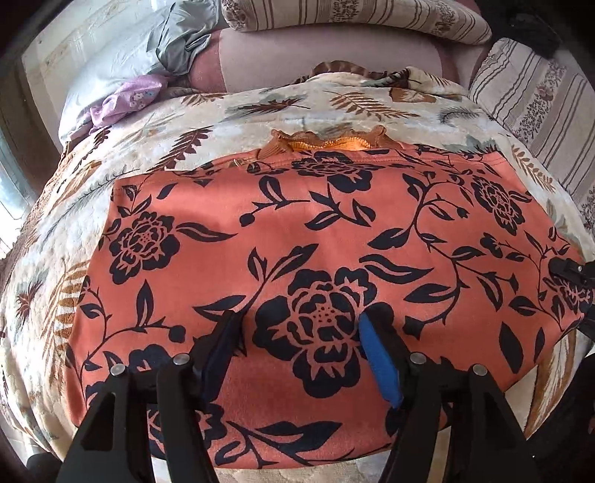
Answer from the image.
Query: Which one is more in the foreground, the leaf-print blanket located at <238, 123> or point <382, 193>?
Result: point <382, 193>
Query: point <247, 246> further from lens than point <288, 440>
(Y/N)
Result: Y.
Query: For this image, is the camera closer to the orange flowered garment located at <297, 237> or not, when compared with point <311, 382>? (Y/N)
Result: N.
